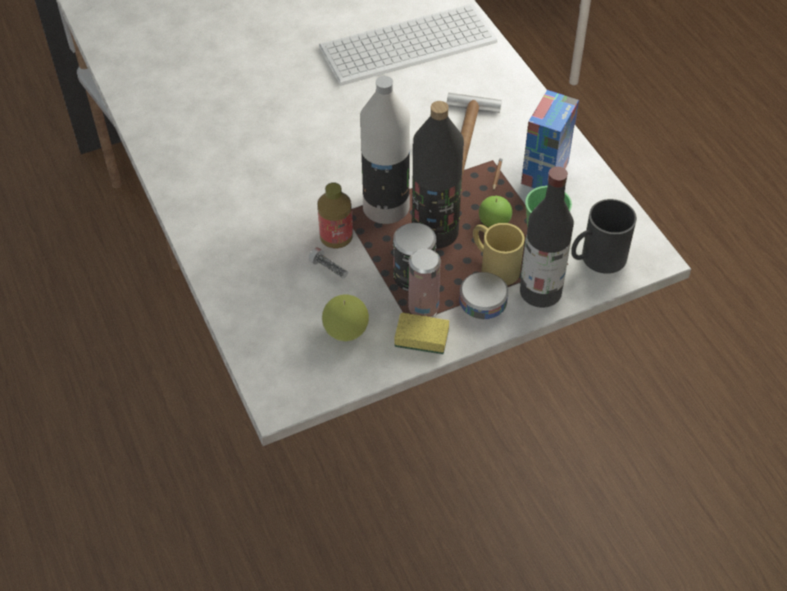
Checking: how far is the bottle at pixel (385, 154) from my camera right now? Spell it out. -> seven feet
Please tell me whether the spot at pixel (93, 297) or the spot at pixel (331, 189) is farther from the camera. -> the spot at pixel (93, 297)
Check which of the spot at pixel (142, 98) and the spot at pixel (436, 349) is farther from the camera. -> the spot at pixel (142, 98)
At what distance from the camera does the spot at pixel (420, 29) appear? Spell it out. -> eight feet
